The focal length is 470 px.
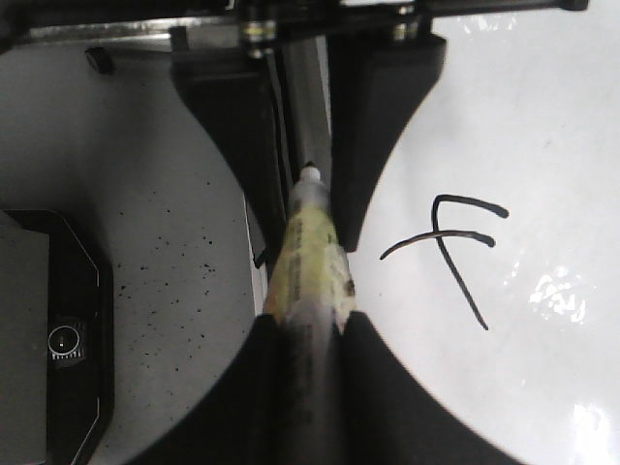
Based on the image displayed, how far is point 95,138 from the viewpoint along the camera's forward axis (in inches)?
42.63

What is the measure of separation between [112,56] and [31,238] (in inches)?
22.12

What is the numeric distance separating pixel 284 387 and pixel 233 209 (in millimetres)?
1055

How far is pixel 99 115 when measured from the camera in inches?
43.27

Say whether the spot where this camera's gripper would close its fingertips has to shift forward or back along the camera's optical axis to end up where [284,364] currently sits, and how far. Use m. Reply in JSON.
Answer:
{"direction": "back", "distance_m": 0.019}

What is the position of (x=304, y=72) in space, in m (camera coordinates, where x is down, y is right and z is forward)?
(-0.102, -0.006, 0.321)

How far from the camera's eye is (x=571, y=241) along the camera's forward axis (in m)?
0.225

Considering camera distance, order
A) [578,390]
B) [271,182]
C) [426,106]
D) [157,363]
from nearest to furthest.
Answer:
[271,182], [578,390], [426,106], [157,363]

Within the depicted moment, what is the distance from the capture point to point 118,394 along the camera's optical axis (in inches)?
37.84

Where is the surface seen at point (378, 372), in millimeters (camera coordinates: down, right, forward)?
(27, 12, 86)

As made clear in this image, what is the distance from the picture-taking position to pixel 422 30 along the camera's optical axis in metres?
0.110

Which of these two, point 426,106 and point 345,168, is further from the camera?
point 426,106

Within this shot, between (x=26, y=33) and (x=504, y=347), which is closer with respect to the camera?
(x=26, y=33)

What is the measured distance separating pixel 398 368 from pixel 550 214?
177 millimetres

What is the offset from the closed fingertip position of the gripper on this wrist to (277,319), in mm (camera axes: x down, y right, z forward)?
(-8, -10, 1)

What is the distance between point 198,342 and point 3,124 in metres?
0.630

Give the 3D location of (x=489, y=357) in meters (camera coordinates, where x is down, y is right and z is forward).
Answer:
(0.068, 0.088, 0.238)

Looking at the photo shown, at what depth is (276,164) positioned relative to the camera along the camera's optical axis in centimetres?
13.3

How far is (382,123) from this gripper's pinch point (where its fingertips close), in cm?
6.1

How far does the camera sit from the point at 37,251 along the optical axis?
793 millimetres

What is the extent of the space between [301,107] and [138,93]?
0.947m

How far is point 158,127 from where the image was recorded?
113.4cm

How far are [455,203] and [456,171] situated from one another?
1.8cm

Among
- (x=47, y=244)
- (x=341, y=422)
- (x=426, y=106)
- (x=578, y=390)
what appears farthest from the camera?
(x=47, y=244)

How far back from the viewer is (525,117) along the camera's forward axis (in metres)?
0.243

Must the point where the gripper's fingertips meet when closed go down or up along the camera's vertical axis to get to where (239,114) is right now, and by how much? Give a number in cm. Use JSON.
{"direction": "up", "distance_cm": 5.9}

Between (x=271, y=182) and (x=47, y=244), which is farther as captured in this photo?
(x=47, y=244)
